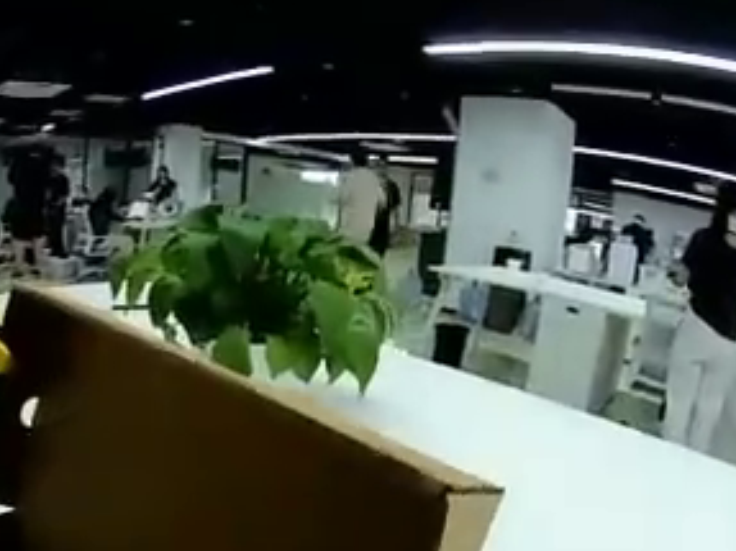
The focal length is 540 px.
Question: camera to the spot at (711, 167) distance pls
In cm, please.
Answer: 518.0 centimeters.

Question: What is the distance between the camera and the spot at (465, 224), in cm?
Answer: 580.0 centimeters.

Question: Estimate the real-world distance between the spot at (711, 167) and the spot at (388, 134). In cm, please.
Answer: 375.6 centimeters.

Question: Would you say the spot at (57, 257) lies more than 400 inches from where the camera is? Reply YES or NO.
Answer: NO.

